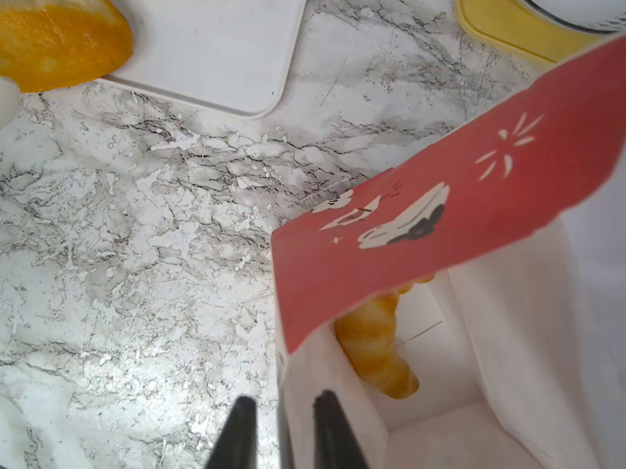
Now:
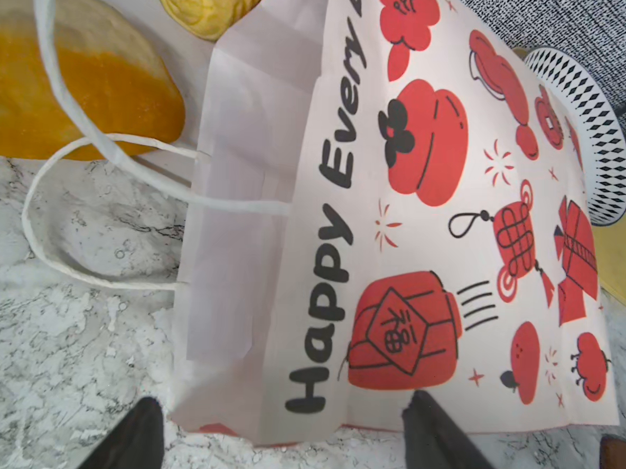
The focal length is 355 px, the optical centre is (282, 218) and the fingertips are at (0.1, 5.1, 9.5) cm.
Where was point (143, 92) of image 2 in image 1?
[83, 25]
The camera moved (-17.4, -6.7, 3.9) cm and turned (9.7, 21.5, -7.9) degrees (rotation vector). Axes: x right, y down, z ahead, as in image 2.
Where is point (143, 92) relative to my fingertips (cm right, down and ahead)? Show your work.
Match in image 1: (83, 25)
Lens distortion: small
With the camera's turn undone = (83, 25) rotated by (-9.7, -21.5, 7.9) degrees = (-79, 9)
Disparity in x = -79 - 143 = -222 px
Pixels from centre = -79 - 282 = -361 px
Depth = (focal length · move right - pixels from centre · move ahead) / disparity = (355 · (-17.4) - (-361) · 3.9) / (-222) = (-6177 - (-1407.9)) / (-222) = -4769.1 / (-222) = 21.5 cm
Right of the camera ≈ -8.4 cm
Down from the camera ≈ -7.1 cm
Offset = (right, down, depth) - fingertips = (-8.4, -7.1, 21.5) - (0.1, 5.1, 9.5) = (-8.5, -12.2, 12.0) cm
Would the fingertips close on that exact spot? no
